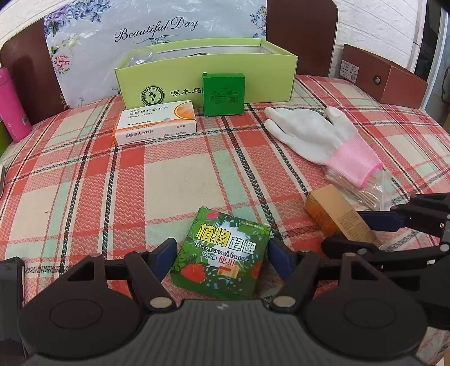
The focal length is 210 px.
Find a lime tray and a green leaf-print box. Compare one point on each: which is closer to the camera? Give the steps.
Lime tray: at (272, 77), depth ≈ 28.9 cm
Green leaf-print box: at (222, 253), depth ≈ 14.3 cm
Depths: 14.3 < 28.9
Answer: green leaf-print box
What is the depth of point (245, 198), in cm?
19.9
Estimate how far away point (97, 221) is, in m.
0.18
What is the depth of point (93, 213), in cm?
18.7
